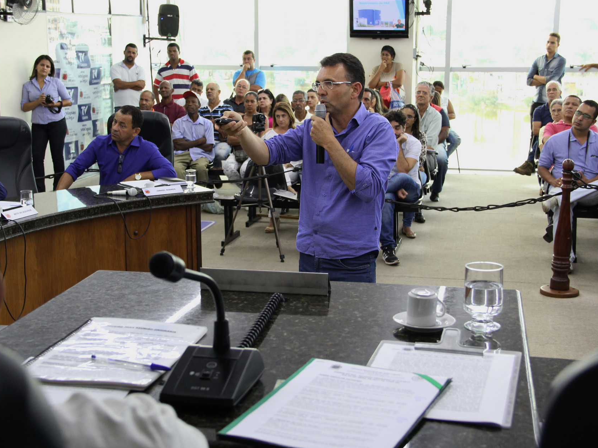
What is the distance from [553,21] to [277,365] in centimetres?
959

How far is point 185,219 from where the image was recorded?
3.97 metres

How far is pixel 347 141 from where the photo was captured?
2618 mm

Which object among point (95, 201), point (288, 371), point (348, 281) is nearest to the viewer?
point (288, 371)

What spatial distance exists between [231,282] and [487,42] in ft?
29.7

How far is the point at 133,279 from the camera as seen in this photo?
2052 millimetres

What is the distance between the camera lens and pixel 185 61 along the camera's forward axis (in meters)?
10.3

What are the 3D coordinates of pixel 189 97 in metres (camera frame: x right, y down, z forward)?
(-1.23, -1.43, 7.33)

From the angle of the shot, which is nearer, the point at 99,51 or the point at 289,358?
the point at 289,358

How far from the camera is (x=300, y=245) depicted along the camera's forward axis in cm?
268

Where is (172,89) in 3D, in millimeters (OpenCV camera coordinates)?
(-1557, -1656, 8019)

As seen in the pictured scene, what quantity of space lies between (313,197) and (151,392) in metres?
1.46

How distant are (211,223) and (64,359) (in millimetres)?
5149

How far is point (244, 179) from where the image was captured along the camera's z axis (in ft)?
16.4

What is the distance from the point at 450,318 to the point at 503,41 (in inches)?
359

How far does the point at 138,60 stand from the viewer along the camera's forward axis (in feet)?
32.7

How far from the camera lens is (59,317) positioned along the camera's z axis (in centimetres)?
171

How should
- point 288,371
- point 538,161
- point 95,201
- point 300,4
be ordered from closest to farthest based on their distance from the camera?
1. point 288,371
2. point 95,201
3. point 538,161
4. point 300,4

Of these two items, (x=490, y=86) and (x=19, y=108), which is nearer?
(x=19, y=108)

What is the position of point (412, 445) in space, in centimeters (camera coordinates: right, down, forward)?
(19, 37, 109)

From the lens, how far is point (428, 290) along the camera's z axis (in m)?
1.71

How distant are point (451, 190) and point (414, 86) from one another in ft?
6.69

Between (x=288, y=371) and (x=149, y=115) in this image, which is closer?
(x=288, y=371)
